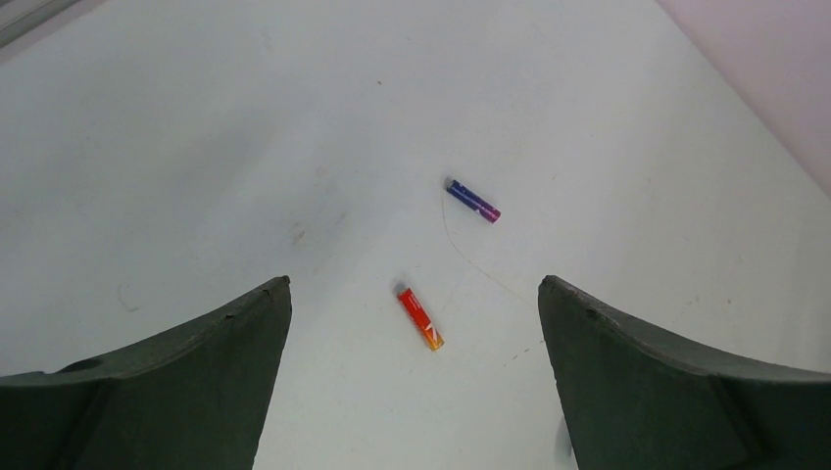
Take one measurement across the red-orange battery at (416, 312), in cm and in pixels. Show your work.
Actual size ≈ 4.3 cm
Edges: (403, 291), (438, 347)
Size in pixels = √((438 − 403)² + (347 − 291)²) = 66 px
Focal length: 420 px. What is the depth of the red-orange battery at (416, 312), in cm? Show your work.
Depth = focal length × actual size ÷ size in pixels = 420 × 4.3 ÷ 66 = 27.4 cm
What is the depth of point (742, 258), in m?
0.434
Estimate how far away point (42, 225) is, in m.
0.210
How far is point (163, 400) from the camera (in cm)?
7.5
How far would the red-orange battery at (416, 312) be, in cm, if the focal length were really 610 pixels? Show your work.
Depth = focal length × actual size ÷ size in pixels = 610 × 4.3 ÷ 66 = 39.7 cm
